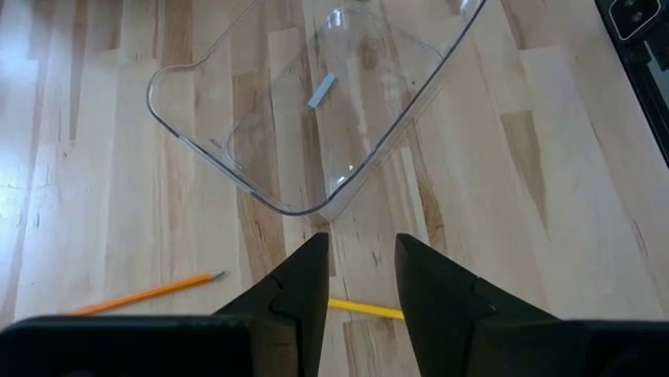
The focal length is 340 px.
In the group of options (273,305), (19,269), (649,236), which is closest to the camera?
(273,305)

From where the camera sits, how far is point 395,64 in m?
0.366

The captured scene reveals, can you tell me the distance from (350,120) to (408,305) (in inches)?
10.97

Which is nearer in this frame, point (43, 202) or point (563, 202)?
point (563, 202)

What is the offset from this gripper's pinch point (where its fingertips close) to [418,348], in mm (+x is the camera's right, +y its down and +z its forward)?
(11, 21, -23)

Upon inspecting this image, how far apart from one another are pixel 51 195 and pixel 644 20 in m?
0.611

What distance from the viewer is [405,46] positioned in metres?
0.371

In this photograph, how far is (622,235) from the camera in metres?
0.300

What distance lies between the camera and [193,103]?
37.2 centimetres

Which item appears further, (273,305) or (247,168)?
(247,168)

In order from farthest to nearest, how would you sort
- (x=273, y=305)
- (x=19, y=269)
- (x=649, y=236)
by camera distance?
(x=19, y=269) → (x=649, y=236) → (x=273, y=305)

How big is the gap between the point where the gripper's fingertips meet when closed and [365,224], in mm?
212

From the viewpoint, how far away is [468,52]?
36.3 centimetres

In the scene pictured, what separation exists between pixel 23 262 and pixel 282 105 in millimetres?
304

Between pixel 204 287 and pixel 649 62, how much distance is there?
0.478 meters

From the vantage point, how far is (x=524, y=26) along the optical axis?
36.7 centimetres

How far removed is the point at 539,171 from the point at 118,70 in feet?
1.544

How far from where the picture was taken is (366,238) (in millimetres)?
317

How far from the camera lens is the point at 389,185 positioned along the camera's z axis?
32.9cm

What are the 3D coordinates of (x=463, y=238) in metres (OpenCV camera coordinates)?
(0.116, 0.043, 0.309)

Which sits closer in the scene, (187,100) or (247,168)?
(247,168)

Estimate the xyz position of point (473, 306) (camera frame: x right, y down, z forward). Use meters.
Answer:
(0.025, 0.021, 0.063)

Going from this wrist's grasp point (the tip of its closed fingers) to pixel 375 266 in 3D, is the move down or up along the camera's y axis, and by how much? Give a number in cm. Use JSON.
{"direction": "down", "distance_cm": 4.9}

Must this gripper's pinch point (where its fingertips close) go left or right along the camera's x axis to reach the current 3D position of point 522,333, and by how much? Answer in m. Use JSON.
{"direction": "right", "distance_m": 0.016}

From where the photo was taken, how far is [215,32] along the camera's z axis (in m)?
0.397

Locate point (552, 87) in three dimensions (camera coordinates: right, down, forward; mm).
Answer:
(221, -107, 344)

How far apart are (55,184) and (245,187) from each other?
20.8 centimetres
